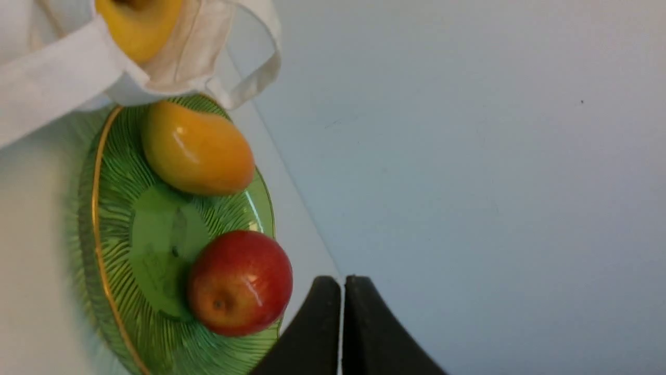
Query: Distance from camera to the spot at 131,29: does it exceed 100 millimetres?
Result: Yes
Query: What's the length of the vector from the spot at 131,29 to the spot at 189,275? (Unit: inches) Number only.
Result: 6.9
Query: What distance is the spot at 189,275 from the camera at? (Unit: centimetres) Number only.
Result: 34.9
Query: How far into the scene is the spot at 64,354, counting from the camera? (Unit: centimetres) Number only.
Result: 25.2
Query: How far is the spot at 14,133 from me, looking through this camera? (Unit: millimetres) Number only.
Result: 173
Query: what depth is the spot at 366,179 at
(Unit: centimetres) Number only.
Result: 63.4
